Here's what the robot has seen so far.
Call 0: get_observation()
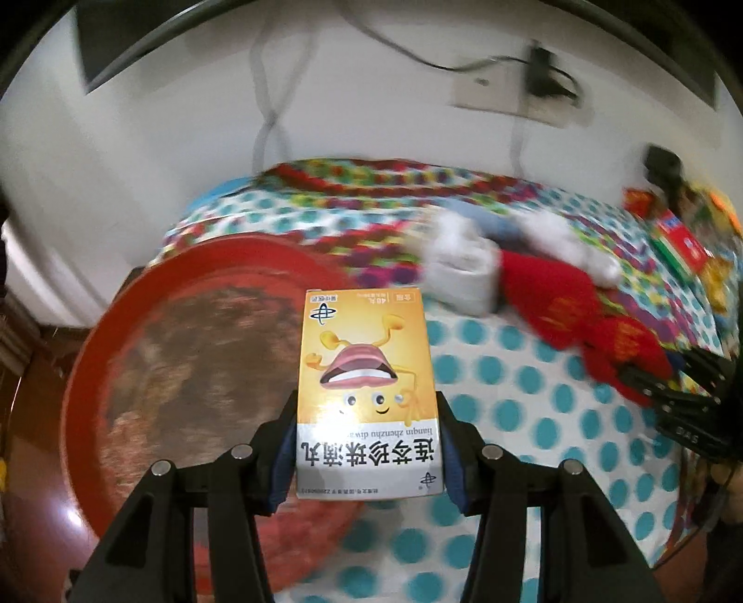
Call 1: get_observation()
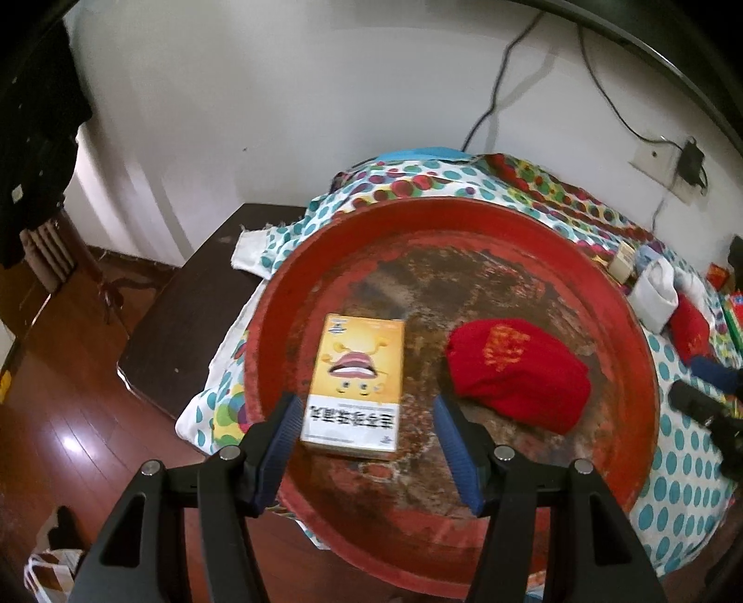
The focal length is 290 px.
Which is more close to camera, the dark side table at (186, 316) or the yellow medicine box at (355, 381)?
yellow medicine box
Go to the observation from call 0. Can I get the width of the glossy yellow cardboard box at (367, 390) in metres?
0.050
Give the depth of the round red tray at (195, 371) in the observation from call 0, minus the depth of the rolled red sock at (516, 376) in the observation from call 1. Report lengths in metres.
0.066
